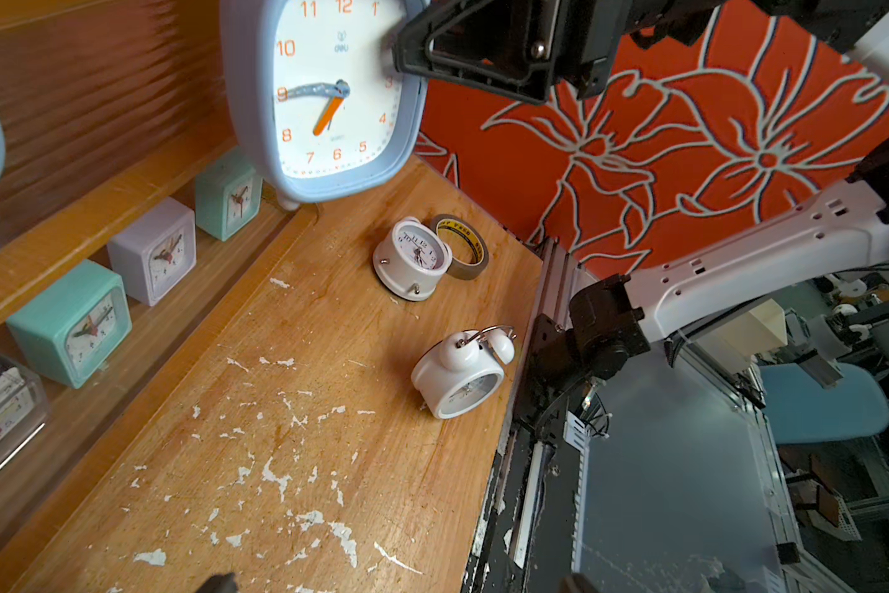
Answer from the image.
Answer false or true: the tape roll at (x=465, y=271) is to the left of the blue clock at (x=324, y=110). False
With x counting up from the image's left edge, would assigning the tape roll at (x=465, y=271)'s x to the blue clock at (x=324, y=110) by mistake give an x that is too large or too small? Too large
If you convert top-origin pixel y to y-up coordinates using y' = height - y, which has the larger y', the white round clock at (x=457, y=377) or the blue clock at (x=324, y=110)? The blue clock
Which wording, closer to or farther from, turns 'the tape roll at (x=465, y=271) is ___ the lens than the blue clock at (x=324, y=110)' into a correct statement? Farther from
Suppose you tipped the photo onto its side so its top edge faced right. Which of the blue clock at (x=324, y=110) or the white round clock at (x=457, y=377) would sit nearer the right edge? The blue clock
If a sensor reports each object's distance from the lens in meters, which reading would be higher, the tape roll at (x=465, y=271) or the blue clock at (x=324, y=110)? The tape roll
